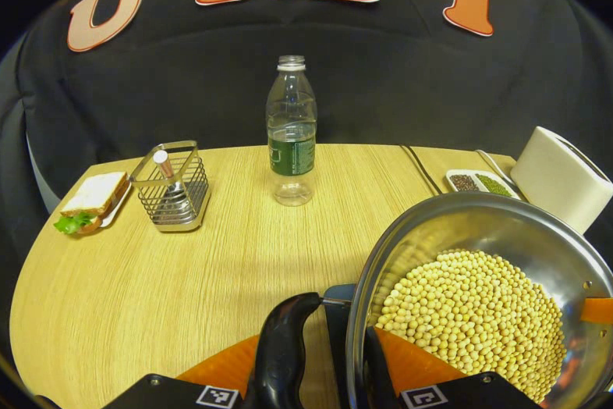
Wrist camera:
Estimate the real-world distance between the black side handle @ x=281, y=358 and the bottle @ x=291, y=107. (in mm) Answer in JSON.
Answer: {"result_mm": 274}
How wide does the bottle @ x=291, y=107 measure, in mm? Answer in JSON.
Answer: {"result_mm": 60}
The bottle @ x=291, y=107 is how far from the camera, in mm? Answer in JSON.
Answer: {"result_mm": 263}
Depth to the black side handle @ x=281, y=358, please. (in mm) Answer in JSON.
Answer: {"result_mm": 94}
